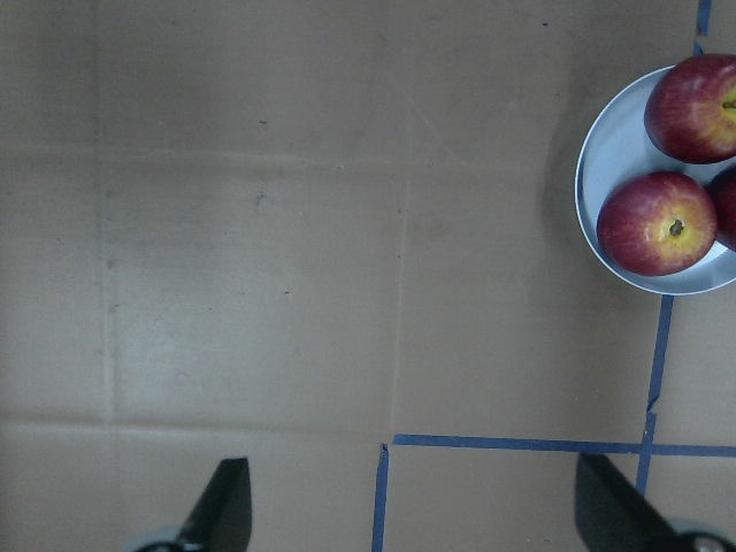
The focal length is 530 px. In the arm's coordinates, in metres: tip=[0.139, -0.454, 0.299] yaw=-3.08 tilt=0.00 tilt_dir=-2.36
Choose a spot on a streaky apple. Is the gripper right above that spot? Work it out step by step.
Streaky apple: at (656, 227)
Spot straight below the gripper: (385, 311)
Gap right in the image ≈ 0.194 m
Gap up in the image ≈ 0.070 m
Image right, in the arm's axes = (cos(yaw), sin(yaw)) = (cos(-3.08), sin(-3.08)) = (-0.998, -0.062)
Image up, in the arm's axes = (-sin(yaw), cos(yaw)) = (0.062, -0.998)
Move = gap right * image right + gap up * image up = 0.194 * (-0.998, -0.062) + 0.070 * (0.062, -0.998) = (-0.189, -0.082) m
New position = tip + move = (0.139, -0.454) + (-0.189, -0.082) = (-0.050, -0.536) m
Length of the move = sqrt((-0.189)^2 + (-0.082)^2) = 0.206 m
Lined up (within 0.02 m)? 0.206 >= 0.02, so no
